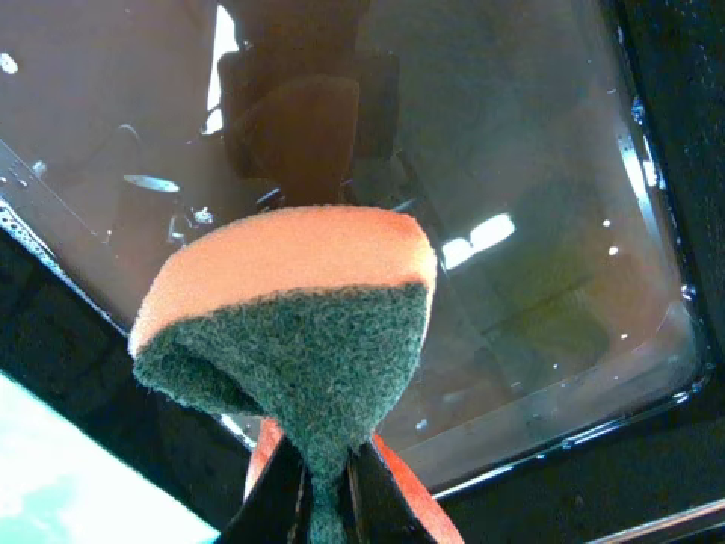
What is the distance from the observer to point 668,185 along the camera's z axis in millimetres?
150

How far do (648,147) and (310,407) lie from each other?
0.407 feet

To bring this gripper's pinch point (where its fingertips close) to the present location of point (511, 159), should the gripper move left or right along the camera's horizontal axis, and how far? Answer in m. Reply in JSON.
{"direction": "right", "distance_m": 0.050}

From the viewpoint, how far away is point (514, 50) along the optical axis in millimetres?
127

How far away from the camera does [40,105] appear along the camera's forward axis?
121mm

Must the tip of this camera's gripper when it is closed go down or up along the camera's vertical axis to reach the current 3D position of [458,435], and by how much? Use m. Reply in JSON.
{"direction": "down", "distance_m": 0.034}

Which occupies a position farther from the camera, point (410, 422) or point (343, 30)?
point (410, 422)

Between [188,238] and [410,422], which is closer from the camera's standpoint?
[188,238]

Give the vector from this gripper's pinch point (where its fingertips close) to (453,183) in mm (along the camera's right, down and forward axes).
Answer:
(34, -60, 51)

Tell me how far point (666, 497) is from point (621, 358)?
0.05 m

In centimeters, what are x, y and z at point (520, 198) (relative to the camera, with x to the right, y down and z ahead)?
(4.7, -2.2, 15.1)

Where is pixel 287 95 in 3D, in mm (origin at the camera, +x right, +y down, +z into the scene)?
(-20, -46, 128)

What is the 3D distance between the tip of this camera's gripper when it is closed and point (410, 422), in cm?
11.2

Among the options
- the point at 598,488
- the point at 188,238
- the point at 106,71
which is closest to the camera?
the point at 106,71

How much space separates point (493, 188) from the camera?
148 millimetres

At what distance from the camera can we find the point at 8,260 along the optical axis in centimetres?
13.3

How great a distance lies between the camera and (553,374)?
192 mm

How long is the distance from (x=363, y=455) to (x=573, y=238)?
0.11 m

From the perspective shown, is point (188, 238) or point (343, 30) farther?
point (188, 238)

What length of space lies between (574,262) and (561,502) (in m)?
0.10

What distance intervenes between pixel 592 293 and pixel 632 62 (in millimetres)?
74

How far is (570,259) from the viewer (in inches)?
6.45

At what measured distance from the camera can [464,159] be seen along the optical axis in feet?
0.47

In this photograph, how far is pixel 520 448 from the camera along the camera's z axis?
21.4 centimetres

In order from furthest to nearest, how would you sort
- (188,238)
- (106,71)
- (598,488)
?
(598,488) > (188,238) > (106,71)

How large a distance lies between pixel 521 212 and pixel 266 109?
0.08m

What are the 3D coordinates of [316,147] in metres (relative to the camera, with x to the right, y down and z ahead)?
(-0.013, -0.035, 0.136)
